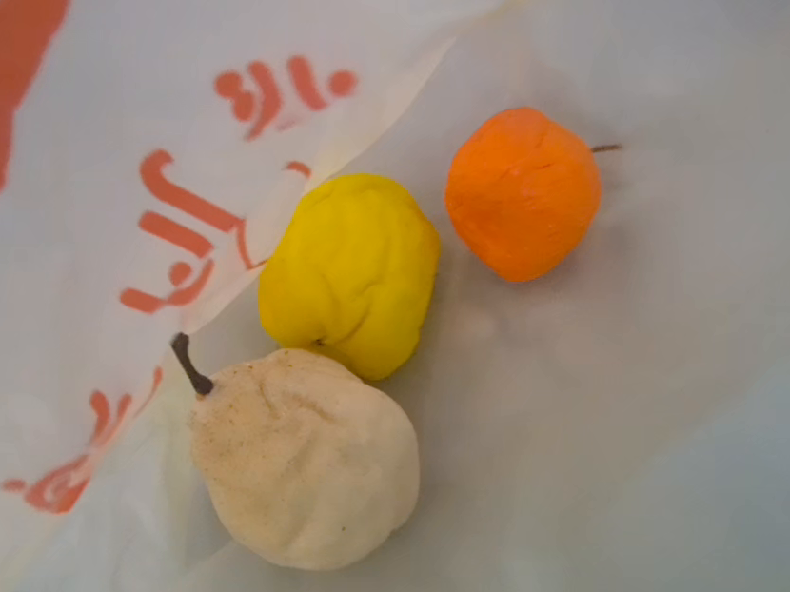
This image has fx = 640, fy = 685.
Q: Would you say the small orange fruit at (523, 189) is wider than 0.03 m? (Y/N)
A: Y
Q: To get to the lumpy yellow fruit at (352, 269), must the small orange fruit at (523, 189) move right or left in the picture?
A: left
